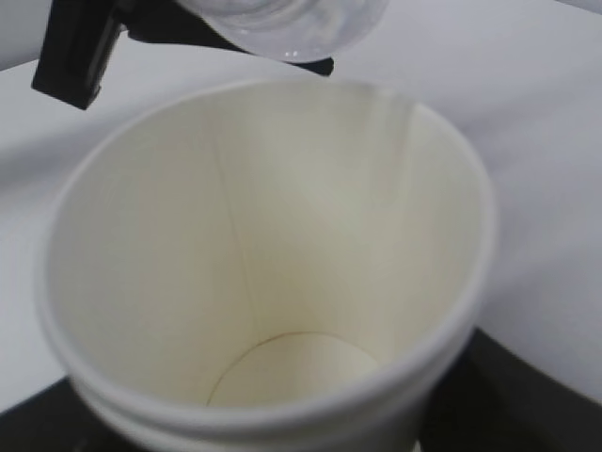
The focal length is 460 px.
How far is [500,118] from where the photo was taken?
0.306 m

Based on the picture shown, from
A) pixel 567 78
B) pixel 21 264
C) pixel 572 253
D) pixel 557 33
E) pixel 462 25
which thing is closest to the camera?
pixel 572 253

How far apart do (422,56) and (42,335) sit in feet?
1.143

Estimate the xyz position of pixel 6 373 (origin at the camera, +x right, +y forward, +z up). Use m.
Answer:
(-0.144, 0.224, -0.079)

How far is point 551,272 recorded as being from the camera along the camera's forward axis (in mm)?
207

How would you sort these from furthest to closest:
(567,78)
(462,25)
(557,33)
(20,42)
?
(20,42)
(462,25)
(557,33)
(567,78)

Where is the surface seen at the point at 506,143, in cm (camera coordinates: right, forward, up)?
(12.4, 28.4, 4.0)

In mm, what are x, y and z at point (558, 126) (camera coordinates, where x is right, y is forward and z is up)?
(157, 287, 51)

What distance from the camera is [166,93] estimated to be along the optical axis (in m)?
0.441

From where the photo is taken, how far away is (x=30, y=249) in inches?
11.70

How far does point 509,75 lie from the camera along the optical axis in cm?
34.6

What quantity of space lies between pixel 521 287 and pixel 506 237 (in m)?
0.031

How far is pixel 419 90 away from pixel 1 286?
0.311m

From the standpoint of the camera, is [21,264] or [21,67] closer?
[21,264]

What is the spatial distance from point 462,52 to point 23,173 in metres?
0.372

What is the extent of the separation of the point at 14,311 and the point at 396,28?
15.70 inches

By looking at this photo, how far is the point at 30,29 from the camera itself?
0.525 meters

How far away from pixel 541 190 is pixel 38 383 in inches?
10.55

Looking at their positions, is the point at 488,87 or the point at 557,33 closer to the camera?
the point at 488,87

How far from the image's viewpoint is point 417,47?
415mm

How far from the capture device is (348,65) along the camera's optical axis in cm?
41.6

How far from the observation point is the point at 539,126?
0.291 m

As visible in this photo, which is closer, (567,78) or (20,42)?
(567,78)
